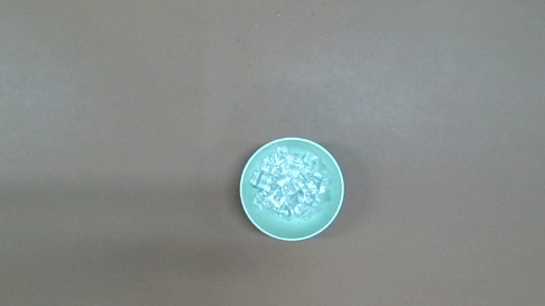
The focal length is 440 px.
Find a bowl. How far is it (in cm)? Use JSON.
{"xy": [295, 229], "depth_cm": 58.9}
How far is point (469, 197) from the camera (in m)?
0.611
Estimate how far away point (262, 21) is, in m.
0.581
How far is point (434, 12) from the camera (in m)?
0.576
